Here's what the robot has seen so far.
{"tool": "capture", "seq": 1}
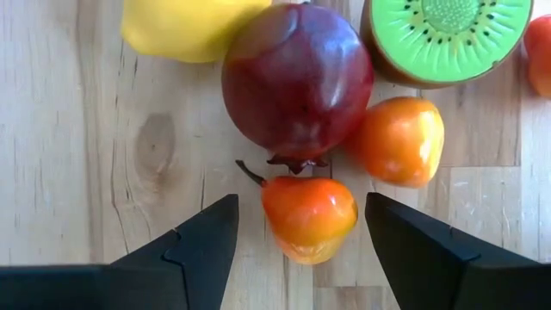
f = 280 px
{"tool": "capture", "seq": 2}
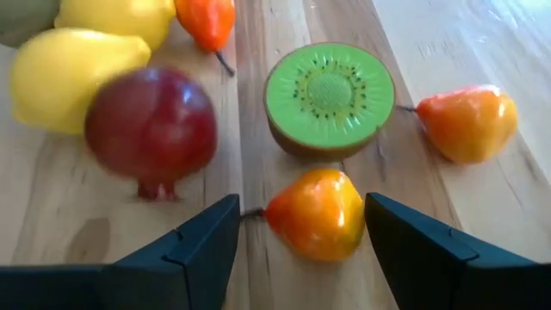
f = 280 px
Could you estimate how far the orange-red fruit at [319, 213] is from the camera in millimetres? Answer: roughly 90mm
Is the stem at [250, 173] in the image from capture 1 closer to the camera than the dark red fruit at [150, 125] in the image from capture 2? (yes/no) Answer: no
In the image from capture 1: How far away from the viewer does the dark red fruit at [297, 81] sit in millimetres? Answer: roughly 73mm
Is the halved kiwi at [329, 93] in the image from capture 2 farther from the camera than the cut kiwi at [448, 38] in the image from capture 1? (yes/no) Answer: yes
